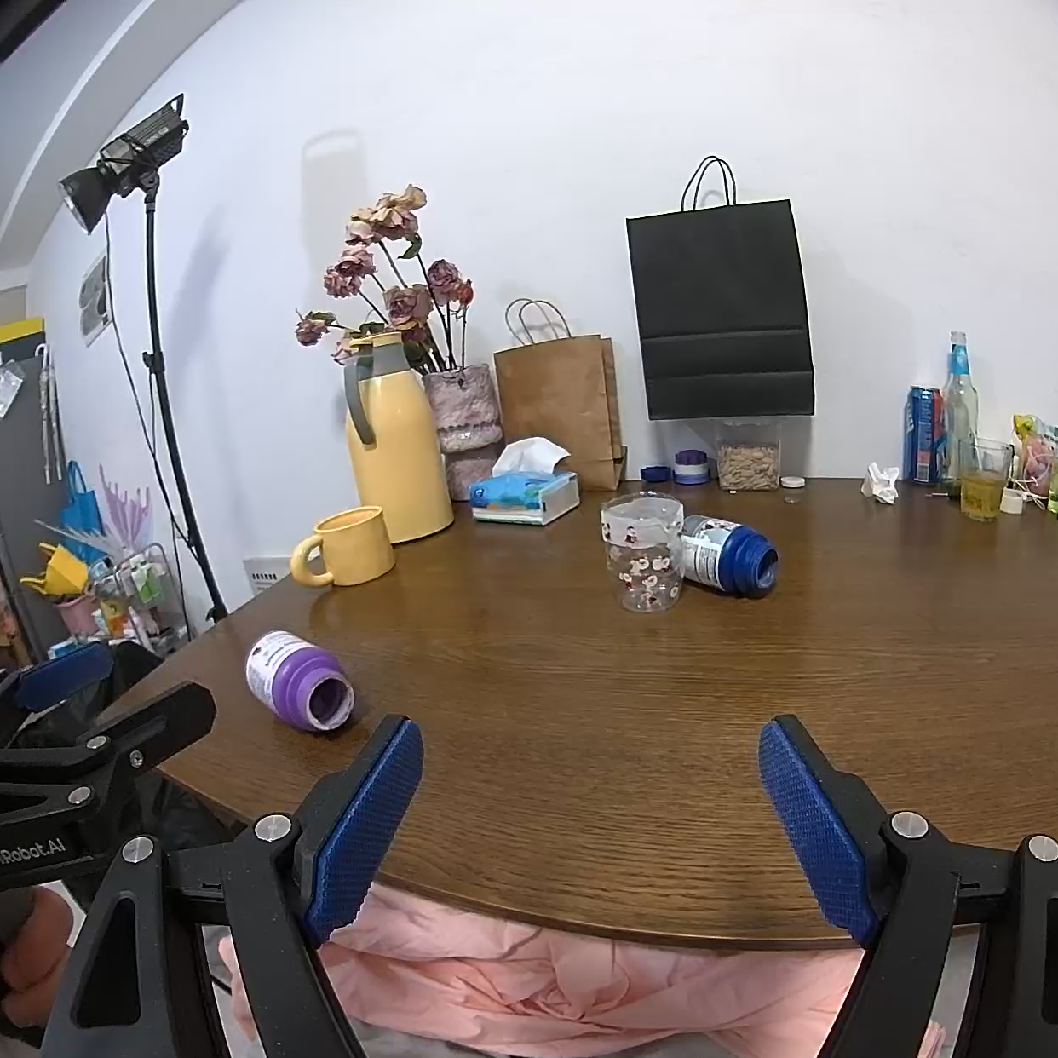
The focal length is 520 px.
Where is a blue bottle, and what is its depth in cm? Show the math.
Location: (725, 552)
Endpoints: (723, 593), (736, 523)
Apparent size = sqrt((736 - 723)**2 + (593 - 523)**2) = 71 px
True size ~ 6.4 cm
Depth = focal length * true size / apparent size = 520 * 6.4 / 71 = 46.9 cm
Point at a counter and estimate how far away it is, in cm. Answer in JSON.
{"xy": [896, 681], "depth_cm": 31.9}
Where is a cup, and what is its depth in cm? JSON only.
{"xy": [643, 552], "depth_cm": 42.8}
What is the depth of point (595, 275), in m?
0.784
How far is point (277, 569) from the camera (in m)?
1.277
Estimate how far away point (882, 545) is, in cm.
53.8
